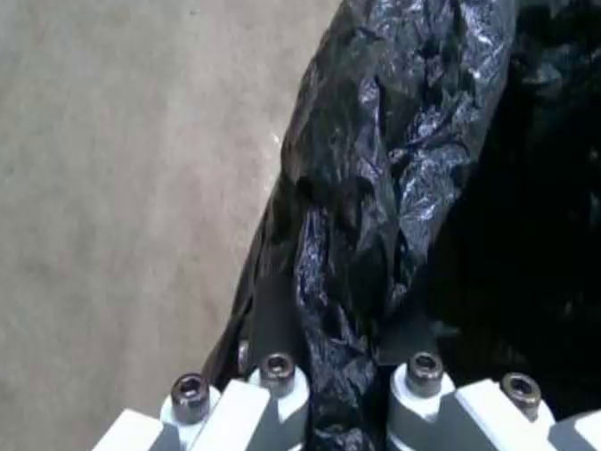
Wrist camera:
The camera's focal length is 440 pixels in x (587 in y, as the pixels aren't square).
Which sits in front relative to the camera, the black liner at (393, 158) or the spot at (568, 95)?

The black liner at (393, 158)

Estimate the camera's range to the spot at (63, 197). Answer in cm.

49.4 centimetres

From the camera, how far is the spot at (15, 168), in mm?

485 millimetres

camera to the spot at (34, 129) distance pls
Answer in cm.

51.5 centimetres

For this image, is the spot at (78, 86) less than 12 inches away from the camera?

No

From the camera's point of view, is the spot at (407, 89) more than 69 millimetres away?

Yes

